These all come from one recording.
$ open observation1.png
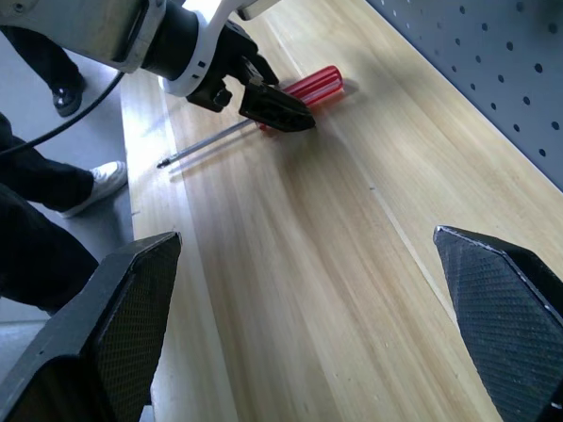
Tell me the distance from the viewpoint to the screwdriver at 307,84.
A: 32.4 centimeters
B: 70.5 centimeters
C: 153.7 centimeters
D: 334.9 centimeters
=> A
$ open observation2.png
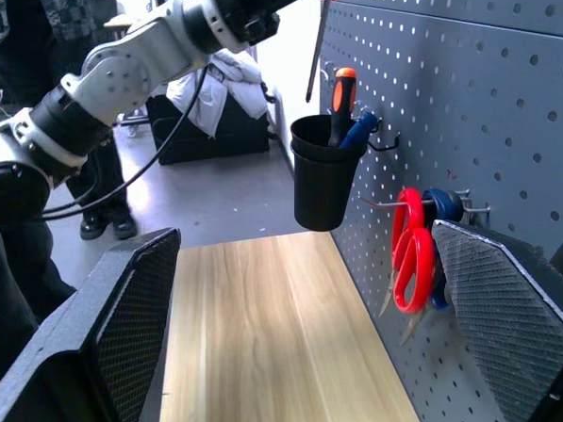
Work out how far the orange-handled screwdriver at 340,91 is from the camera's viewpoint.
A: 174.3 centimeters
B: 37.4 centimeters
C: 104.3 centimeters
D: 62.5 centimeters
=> B
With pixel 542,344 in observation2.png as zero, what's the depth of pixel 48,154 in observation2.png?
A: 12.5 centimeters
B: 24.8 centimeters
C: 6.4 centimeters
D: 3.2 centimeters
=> B
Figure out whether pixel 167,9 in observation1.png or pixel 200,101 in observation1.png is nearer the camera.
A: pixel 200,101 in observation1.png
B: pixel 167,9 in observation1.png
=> B
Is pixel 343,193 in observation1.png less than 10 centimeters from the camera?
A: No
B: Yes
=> A
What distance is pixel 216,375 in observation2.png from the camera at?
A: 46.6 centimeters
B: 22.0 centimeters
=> A
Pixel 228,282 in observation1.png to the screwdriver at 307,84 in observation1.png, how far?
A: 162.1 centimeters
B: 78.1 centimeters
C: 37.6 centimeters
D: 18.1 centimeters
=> D
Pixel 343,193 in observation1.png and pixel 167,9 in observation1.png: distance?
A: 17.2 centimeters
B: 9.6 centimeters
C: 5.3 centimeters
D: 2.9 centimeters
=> A
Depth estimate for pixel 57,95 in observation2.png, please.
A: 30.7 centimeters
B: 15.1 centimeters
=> A
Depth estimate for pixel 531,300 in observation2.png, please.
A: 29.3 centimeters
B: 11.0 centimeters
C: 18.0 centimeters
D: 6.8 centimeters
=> D
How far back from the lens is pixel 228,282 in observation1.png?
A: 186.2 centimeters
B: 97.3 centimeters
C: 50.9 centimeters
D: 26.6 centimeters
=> D
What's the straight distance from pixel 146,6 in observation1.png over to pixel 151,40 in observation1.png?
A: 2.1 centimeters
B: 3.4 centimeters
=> A
